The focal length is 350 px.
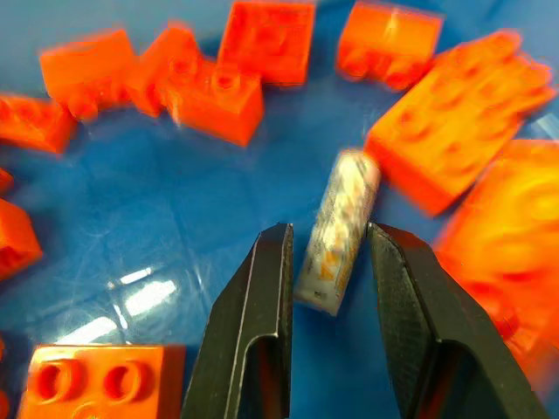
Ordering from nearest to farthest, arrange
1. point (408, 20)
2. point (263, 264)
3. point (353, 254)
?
point (263, 264), point (353, 254), point (408, 20)

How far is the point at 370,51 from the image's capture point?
130 millimetres

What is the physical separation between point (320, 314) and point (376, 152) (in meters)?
0.06

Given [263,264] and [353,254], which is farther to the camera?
[353,254]

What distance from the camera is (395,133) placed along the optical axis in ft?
0.36

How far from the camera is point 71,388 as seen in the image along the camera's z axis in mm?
80

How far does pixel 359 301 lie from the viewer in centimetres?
10.4

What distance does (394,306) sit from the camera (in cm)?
7.6

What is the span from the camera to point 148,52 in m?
0.13

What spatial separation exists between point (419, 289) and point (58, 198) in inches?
4.80

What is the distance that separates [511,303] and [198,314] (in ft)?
0.28

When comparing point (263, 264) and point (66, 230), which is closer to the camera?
point (263, 264)

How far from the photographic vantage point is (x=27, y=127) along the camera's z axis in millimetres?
125

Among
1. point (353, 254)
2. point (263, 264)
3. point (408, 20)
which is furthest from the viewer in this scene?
point (408, 20)

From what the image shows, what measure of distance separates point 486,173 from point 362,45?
6.4 cm

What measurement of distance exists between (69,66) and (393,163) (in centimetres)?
12.4

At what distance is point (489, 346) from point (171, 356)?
0.241 feet

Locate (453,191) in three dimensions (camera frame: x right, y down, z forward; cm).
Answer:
(5.2, -0.5, 10.0)

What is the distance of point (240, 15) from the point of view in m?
0.14

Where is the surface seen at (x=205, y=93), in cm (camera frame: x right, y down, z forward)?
(-2.4, -4.0, 12.0)

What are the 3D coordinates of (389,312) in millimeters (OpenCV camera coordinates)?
(26, 24, 79)

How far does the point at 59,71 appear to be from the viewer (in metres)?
0.13
